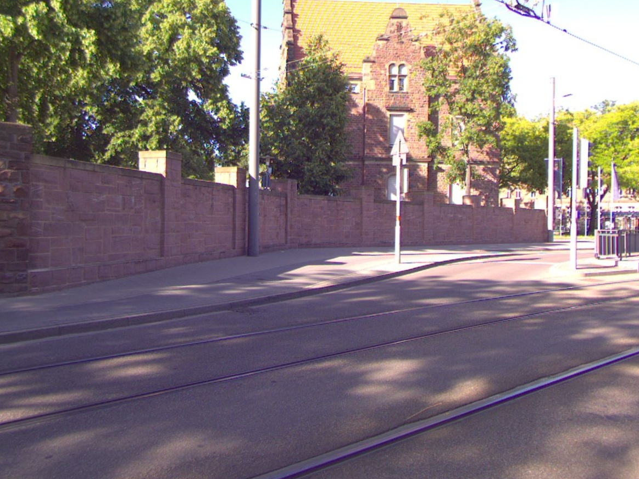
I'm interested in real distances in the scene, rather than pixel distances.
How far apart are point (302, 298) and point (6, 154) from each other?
5.60 m

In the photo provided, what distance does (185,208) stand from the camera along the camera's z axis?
1375cm

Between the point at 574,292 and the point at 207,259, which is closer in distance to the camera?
the point at 574,292

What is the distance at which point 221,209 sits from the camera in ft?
51.7

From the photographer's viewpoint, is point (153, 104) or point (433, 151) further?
point (433, 151)

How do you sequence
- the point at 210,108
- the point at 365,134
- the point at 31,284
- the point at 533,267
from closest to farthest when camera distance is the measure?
the point at 31,284 → the point at 533,267 → the point at 210,108 → the point at 365,134

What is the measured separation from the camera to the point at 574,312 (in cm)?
935

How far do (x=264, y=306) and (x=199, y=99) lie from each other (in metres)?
29.1

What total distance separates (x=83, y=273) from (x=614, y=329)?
8.75 m

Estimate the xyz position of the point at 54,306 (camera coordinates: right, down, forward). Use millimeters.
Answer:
(-3851, 951, 7529)

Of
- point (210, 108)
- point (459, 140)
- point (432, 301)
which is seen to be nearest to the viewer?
point (432, 301)

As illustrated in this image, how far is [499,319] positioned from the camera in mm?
8573

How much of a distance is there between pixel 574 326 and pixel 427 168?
3821 centimetres

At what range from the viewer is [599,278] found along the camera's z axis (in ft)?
48.4

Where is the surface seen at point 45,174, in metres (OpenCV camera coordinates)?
(-4.78, -1.08, 8.95)

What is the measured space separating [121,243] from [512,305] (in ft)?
25.3

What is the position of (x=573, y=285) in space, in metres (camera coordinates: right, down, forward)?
(5.69, 0.99, 13.01)

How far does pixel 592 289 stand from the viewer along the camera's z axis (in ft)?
41.1

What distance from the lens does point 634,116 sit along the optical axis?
2015 inches

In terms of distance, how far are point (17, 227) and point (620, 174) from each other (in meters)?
52.3

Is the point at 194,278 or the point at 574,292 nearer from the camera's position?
the point at 194,278

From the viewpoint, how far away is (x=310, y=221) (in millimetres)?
22447

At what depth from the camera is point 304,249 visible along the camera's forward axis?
19.2 m
